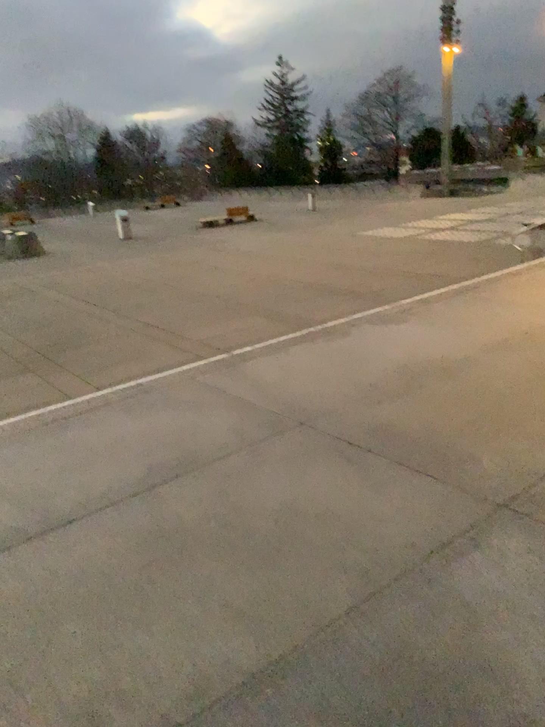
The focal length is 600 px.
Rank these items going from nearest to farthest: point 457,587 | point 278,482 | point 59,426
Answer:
point 457,587
point 278,482
point 59,426

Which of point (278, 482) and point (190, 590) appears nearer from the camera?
point (190, 590)

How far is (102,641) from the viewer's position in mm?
2184

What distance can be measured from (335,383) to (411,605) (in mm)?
2432

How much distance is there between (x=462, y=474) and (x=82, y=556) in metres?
1.88

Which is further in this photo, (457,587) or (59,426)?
(59,426)

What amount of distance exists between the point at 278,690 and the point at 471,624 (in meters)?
0.71

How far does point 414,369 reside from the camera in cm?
465

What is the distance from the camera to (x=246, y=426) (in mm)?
3902

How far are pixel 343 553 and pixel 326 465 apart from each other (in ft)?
2.63

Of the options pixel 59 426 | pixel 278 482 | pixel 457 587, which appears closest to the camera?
pixel 457 587

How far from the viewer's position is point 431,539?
2574 mm

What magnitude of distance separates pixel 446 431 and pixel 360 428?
51cm

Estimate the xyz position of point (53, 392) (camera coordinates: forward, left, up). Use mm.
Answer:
(4895, 1763, -295)

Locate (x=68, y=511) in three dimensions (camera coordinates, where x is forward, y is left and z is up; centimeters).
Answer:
(307, 103, -79)

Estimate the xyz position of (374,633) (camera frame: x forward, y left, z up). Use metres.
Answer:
(2.10, -0.36, -0.97)

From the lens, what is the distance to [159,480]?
3.31m

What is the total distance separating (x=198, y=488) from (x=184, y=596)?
85 cm

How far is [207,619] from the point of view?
2.24m

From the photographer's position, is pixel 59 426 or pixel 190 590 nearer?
pixel 190 590

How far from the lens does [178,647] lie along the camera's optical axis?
212cm

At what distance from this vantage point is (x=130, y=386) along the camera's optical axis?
16.0ft

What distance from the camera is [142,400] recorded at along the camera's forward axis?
4535mm
